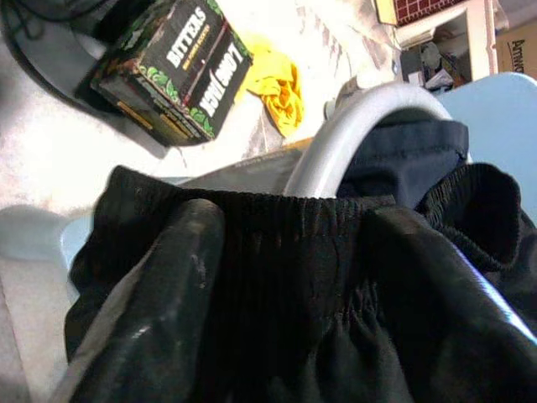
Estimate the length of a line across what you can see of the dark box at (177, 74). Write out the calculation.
Real size ≈ 27.8 cm
Edges: (138, 123), (224, 17)
Size in pixels = √((224 − 138)² + (123 − 17)²) = 136 px
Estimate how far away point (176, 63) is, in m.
0.600
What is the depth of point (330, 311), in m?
0.100
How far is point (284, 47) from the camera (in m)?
1.075
